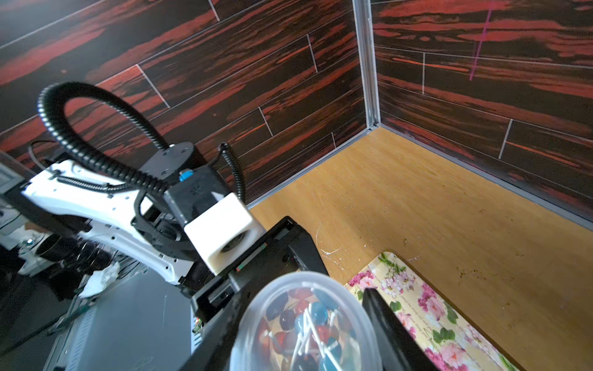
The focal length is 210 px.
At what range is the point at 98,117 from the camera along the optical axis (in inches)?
20.74

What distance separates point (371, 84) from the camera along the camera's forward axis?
78.0 cm

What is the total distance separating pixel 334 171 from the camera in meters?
0.748

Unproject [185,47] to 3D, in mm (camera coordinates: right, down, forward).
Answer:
(-296, -325, 530)

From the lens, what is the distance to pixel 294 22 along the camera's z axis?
1.980 feet

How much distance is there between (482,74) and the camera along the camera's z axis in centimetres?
44.3

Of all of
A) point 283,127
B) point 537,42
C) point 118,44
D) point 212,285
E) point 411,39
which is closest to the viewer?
point 212,285

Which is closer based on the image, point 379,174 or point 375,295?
point 375,295

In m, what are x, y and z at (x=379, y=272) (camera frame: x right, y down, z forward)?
(0.178, 0.186, 0.467)

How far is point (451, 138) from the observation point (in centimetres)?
59.9

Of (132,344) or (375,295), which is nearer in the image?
(375,295)

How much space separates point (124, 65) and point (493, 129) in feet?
2.909

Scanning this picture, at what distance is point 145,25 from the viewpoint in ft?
1.578

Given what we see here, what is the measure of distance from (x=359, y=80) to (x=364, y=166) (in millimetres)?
321

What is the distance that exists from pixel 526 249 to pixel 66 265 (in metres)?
1.337

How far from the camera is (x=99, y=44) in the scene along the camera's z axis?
1.528 ft

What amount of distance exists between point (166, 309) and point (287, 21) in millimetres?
846

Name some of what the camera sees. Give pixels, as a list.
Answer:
- candies (308,322)
